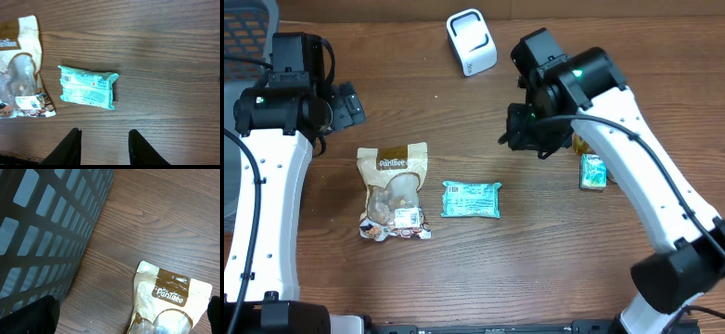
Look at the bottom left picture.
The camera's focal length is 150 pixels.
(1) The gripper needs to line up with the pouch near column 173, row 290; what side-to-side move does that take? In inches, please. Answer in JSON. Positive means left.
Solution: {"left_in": -3.7}
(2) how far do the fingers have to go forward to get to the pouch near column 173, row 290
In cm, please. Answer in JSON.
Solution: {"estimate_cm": 16.8}
